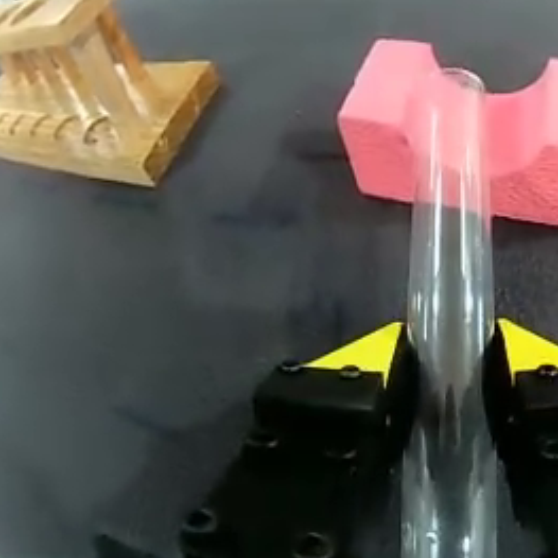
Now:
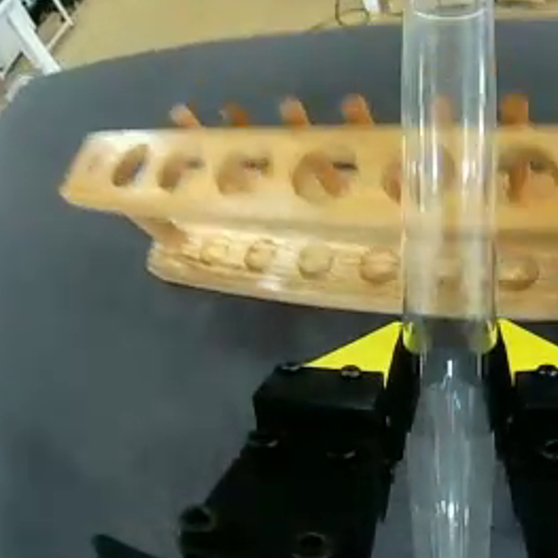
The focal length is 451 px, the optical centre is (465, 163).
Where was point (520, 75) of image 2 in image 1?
[227, 3]
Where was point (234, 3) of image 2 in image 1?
hidden
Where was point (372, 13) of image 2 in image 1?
hidden
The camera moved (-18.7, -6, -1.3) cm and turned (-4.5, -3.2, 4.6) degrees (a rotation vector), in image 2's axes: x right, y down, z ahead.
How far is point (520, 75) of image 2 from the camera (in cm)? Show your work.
In image 1: (227, 3)
Lens distortion: too large to triangulate
Depth by eye ≈ 26.9 cm
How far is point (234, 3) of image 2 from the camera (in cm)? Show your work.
In image 1: hidden, so can't triangulate
Depth by eye ≈ 182.7 cm
